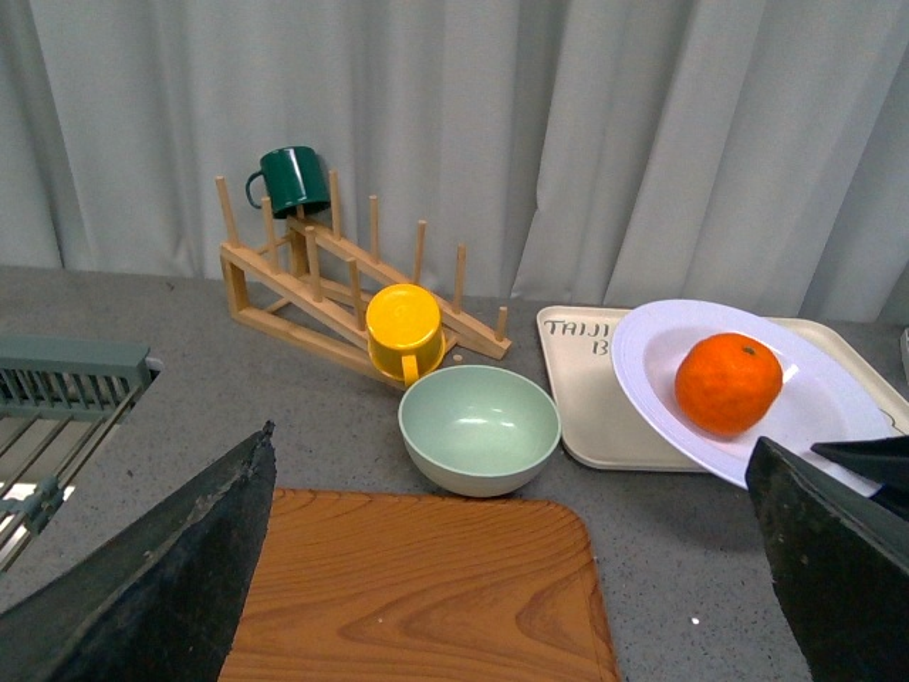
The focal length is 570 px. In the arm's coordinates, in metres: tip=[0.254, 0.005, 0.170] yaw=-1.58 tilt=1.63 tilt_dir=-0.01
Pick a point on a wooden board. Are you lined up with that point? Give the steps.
Wooden board: pixel (426, 591)
Where the gripper would land if it went straight down: below the picture
Offset right in the picture ≈ -0.020 m
Offset up in the picture ≈ 0.191 m
Picture right, in the arm's axes = (cos(yaw), sin(yaw)) = (cos(-1.58), sin(-1.58)) = (-0.009, -1.000)
Picture up, in the arm's axes = (-sin(yaw), cos(yaw)) = (1.000, -0.009)
Move = offset right × picture right + offset up × picture up = -0.020 × (-0.009, -1.000) + 0.191 × (1.000, -0.009) = (0.191, 0.018) m
New position = tip + move = (0.254, 0.005) + (0.191, 0.018) = (0.445, 0.023) m
Length of the move = √(0.191² + 0.018²) = 0.192 m
Lined up (within 0.02 m)? 0.192 ≥ 0.02, so no
